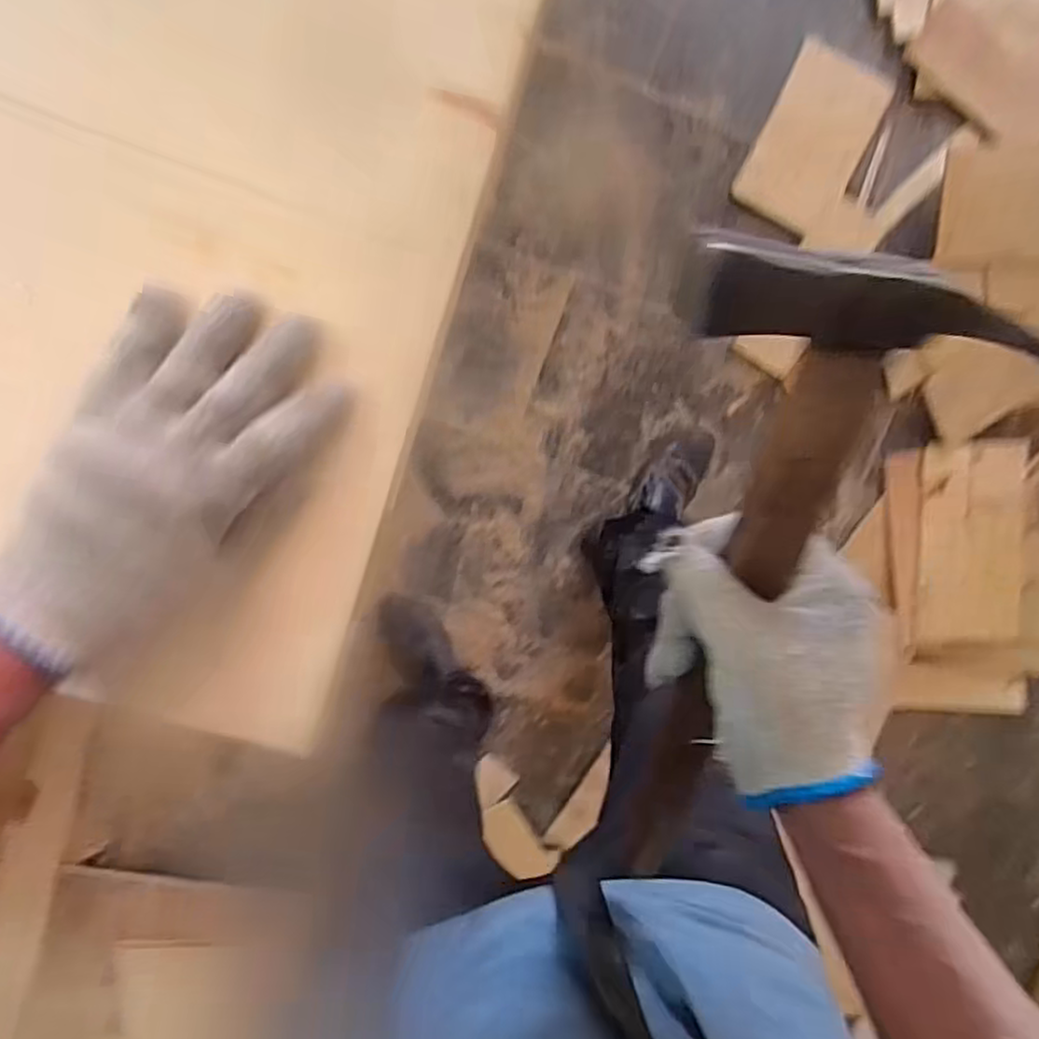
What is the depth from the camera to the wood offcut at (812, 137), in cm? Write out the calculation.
Edge pixels: (855, 59), (772, 223)
Real size across the line of sight: about 29.7 cm
Size in pixels = sqrt((855 - 772)^2 + (223 - 59)^2) = 184 px
Focal length: about 710 px
Depth = focal length * real size / size in pixels = 710 * 29.7 / 184 = 114.6 cm
